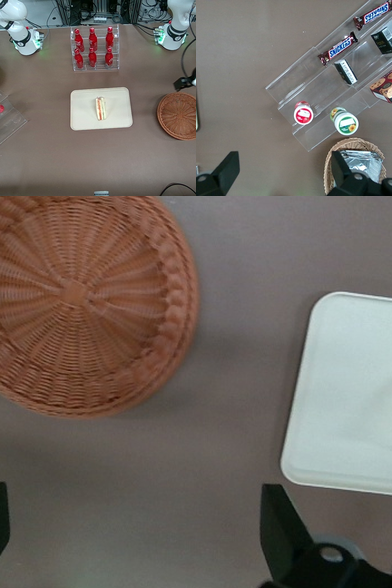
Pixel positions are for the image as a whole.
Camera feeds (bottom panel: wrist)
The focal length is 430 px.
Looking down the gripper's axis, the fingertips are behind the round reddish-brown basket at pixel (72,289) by 381 millimetres.
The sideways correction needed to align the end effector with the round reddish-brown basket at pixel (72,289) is 104 millimetres to the left.
